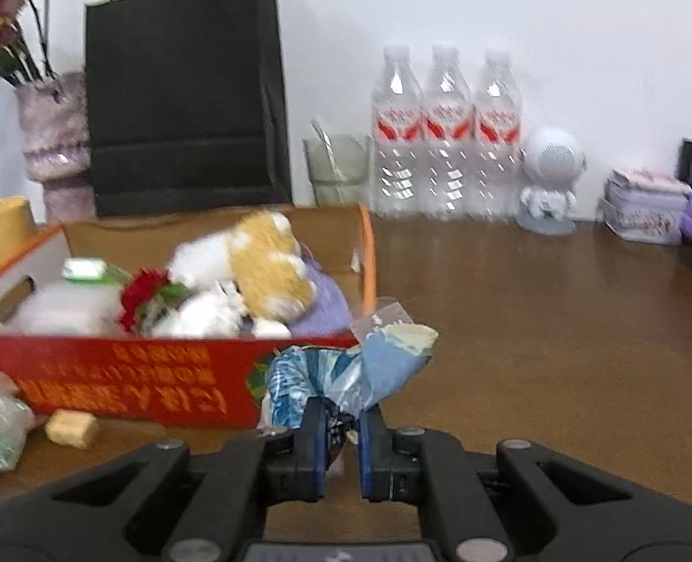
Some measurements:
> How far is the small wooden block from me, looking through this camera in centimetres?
It's roughly 26.4 cm from the lens.
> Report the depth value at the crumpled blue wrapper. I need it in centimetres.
I'd say 12.9 cm.
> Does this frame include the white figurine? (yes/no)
Yes
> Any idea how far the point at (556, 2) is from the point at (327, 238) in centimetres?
43.9 cm or so.
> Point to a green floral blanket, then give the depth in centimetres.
I can't find the green floral blanket in this picture.
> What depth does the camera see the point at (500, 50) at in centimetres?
56.0 cm, roughly.
